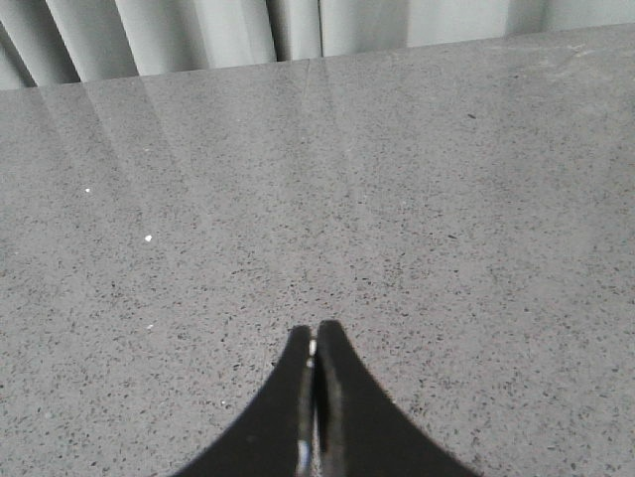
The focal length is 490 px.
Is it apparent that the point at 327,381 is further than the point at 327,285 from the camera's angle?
No

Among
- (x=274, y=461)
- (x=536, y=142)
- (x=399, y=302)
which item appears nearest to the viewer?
(x=274, y=461)

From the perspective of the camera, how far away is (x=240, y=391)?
27.1 centimetres

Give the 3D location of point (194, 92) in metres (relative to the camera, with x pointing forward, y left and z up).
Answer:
(0.586, 0.143, 0.160)

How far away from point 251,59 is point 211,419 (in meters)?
0.49

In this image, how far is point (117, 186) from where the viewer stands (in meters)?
0.45

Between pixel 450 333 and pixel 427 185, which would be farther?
pixel 427 185

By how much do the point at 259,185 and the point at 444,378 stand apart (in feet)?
0.76

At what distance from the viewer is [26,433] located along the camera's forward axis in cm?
26.8

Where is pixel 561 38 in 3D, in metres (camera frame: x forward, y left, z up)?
(0.568, -0.284, 0.217)

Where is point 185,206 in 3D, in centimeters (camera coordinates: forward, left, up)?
(41.3, 10.9, 1.7)

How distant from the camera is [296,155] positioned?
0.45 m

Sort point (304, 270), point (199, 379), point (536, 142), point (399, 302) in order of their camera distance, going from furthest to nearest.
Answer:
point (536, 142)
point (304, 270)
point (399, 302)
point (199, 379)

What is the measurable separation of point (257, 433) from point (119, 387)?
9.65 inches

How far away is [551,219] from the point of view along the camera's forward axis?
34.3cm

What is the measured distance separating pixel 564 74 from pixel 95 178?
0.47 m

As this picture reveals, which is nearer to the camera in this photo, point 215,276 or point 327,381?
point 327,381

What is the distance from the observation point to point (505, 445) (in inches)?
9.09

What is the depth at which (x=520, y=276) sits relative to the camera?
30.7cm

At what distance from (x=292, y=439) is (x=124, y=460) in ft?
0.73

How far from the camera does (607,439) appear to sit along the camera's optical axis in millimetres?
226

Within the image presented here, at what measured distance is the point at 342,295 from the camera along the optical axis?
1.030 feet

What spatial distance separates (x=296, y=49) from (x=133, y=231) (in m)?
0.34
